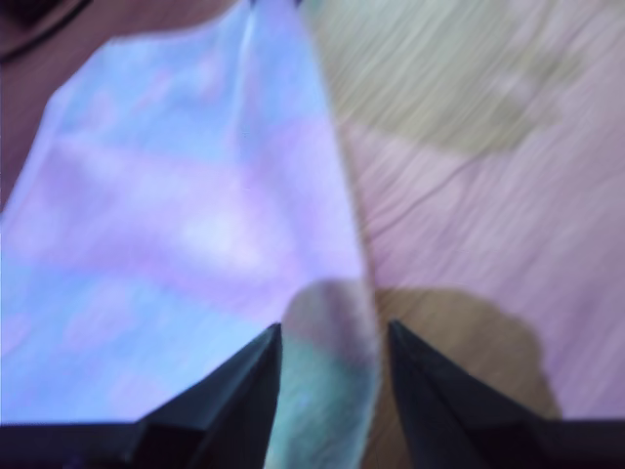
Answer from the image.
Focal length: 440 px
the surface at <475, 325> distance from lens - 16.5 centimeters
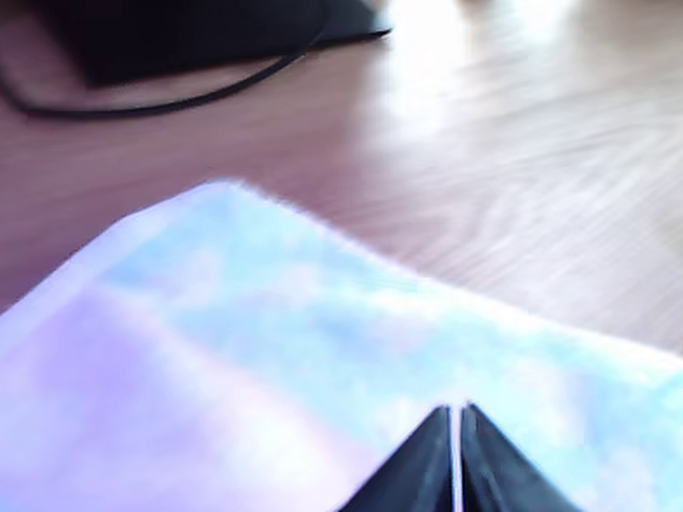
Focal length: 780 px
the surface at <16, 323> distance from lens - 28.2 centimeters
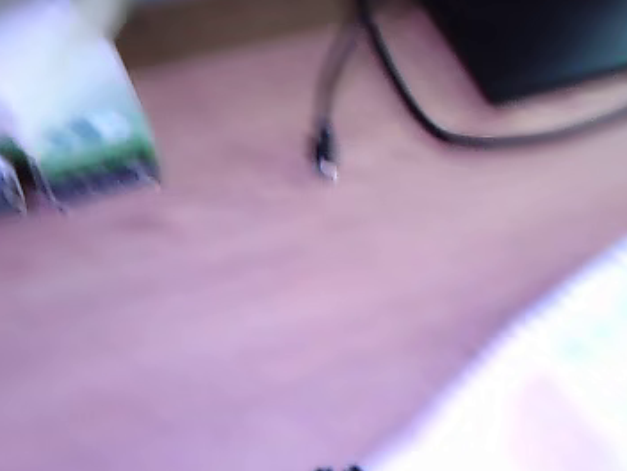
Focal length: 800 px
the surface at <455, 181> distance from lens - 36.2 centimeters
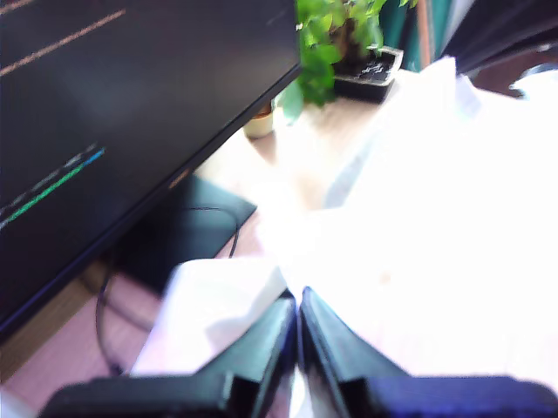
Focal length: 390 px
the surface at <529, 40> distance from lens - 17.7 centimeters
